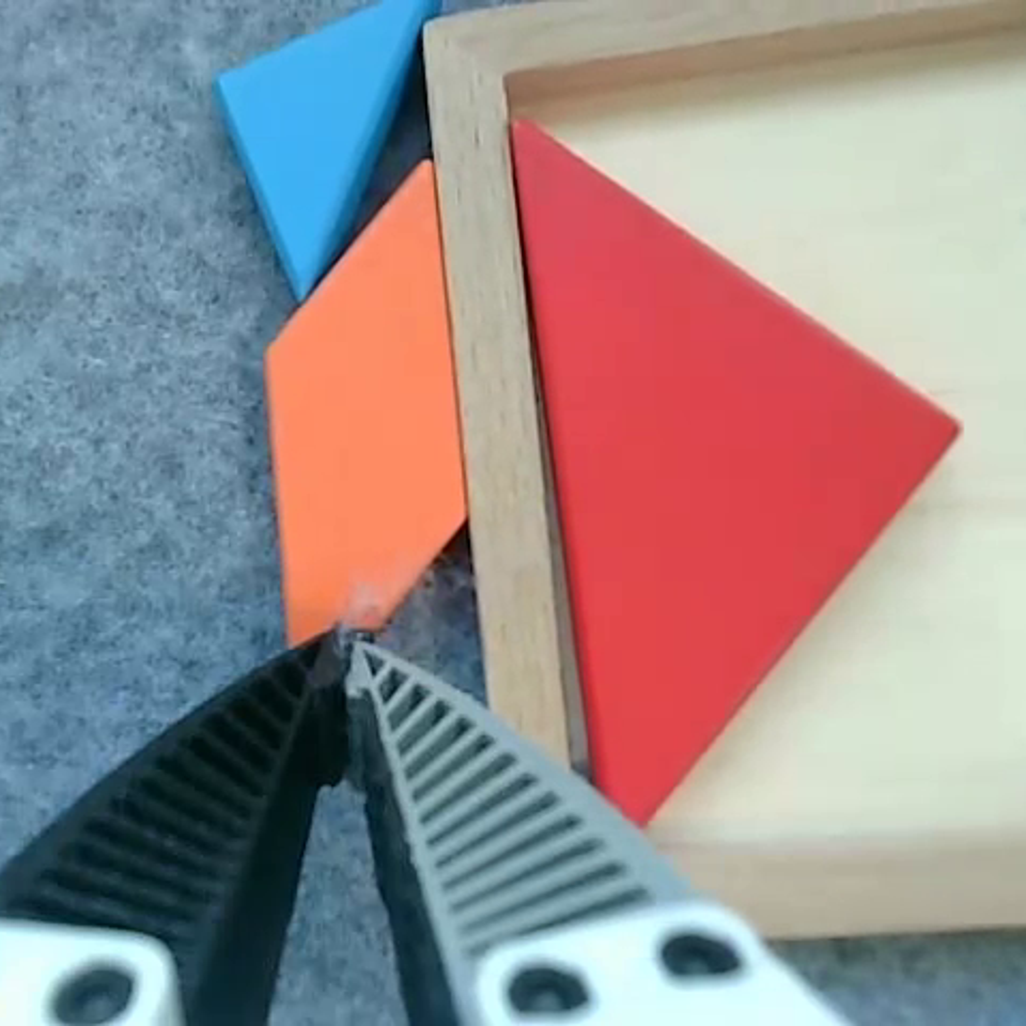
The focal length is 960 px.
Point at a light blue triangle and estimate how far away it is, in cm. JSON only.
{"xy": [319, 118], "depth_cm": 12.9}
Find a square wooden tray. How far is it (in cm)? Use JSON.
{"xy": [494, 407], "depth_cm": 12.3}
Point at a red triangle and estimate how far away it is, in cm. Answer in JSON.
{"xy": [704, 471], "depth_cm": 11.8}
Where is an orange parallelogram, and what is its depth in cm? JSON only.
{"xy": [364, 417], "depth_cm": 12.5}
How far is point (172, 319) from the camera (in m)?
0.137
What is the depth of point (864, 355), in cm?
11.8
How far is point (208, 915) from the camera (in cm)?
7.9
